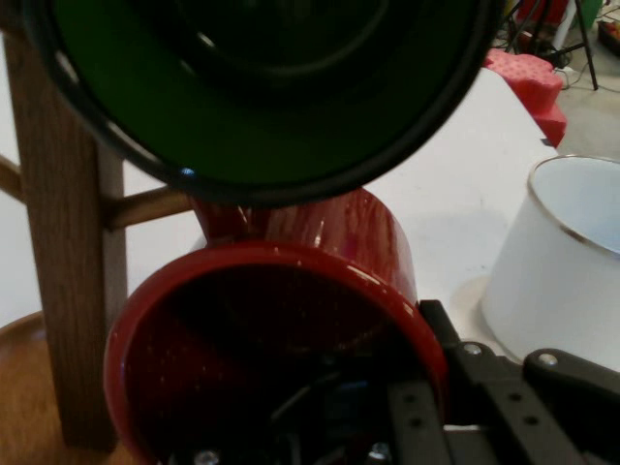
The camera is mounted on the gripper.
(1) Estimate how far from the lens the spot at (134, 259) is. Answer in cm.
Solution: Depth: 38 cm.
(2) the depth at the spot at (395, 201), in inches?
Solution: Its depth is about 19 in.
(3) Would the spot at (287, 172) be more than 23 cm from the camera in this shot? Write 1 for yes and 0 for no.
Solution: 0
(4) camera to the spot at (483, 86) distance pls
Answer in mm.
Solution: Roughly 709 mm.
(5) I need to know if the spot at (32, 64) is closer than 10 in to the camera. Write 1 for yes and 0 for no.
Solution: 1
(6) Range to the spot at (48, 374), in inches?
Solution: About 11 in from the camera.
